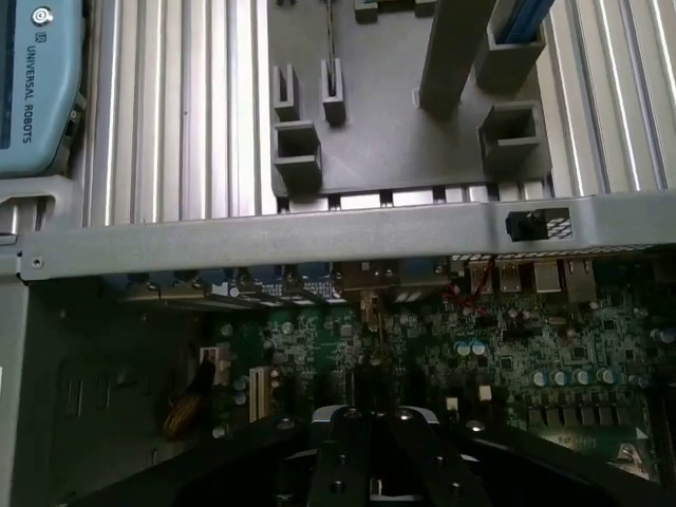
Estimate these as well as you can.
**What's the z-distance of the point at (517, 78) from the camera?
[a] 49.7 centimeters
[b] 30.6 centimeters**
[b]

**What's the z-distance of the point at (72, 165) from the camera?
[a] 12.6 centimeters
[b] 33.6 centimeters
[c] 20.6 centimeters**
[b]

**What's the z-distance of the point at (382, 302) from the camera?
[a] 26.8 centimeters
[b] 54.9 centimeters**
[a]

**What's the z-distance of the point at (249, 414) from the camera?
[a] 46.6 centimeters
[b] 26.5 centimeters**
[b]

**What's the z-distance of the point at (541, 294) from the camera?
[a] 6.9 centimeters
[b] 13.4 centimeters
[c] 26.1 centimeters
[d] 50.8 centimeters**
[c]

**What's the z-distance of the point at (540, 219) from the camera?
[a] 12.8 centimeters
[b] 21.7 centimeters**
[a]

